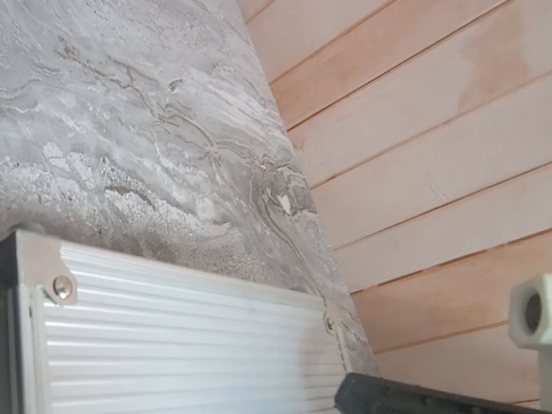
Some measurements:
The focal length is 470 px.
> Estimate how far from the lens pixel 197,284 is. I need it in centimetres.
17.7 centimetres
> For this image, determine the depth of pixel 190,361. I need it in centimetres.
15.8 centimetres
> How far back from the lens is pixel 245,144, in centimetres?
40.8 centimetres
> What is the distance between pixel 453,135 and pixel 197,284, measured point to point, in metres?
0.398 metres
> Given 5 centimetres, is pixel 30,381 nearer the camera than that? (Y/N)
N
